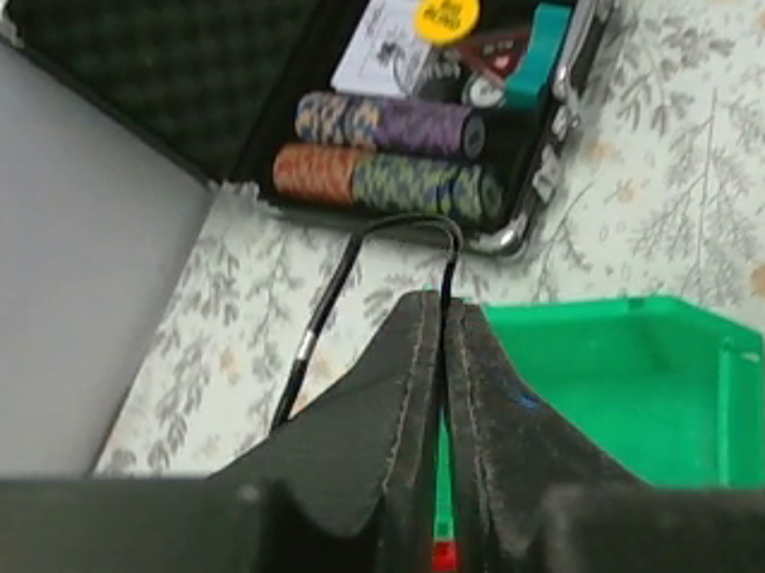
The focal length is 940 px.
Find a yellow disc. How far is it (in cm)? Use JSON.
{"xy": [452, 10], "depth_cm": 69.1}
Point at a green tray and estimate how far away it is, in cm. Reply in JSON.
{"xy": [658, 380], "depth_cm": 52.1}
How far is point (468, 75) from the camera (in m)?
0.670
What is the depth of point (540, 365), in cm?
54.0
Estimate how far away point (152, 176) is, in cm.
68.6
